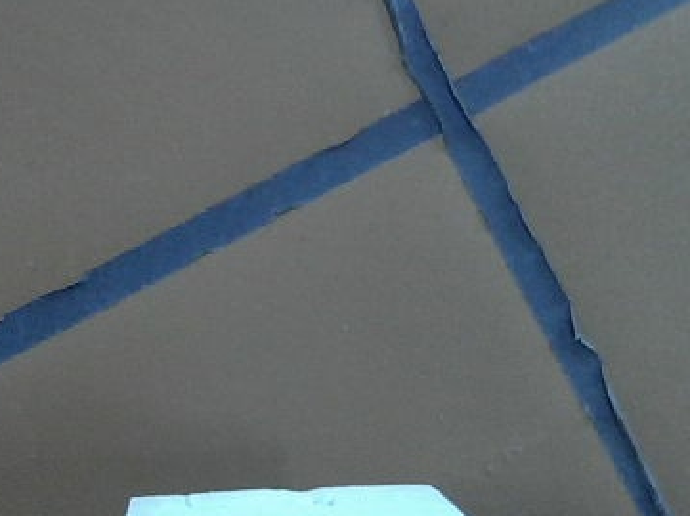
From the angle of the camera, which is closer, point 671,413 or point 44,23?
point 44,23

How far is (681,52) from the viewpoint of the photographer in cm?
23.4

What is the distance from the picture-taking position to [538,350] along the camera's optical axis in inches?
8.77

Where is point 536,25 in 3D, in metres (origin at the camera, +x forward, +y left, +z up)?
(0.228, -0.047, 0.057)

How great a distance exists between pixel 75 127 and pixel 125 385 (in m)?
0.062

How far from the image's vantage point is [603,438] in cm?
22.4

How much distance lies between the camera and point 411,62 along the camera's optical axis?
0.222 metres

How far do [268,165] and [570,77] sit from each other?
78 millimetres

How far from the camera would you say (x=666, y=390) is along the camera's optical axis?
0.228 metres

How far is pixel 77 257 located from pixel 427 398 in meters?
0.090

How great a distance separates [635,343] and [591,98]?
0.201 ft

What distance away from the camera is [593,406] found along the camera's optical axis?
224mm

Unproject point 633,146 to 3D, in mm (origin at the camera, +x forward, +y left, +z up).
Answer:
(230, -71, 28)

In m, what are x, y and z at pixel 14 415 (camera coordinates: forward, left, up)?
(0.200, 0.077, -0.037)

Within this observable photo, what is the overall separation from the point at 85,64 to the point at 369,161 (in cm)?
7.2

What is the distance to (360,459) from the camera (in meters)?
0.213

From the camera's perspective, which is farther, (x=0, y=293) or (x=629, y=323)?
(x=629, y=323)

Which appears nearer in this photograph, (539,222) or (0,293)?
(0,293)

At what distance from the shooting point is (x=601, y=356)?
0.225m

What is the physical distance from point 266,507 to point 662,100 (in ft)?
0.470

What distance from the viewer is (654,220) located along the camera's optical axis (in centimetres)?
23.0
